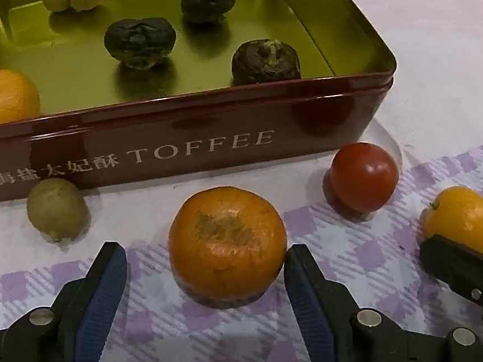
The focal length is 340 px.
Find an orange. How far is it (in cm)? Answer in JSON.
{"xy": [228, 237], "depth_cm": 10.9}
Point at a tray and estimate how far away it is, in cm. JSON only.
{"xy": [113, 123], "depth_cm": 11.8}
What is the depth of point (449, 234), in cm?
12.0
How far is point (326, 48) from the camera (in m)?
0.197
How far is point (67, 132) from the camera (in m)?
0.116
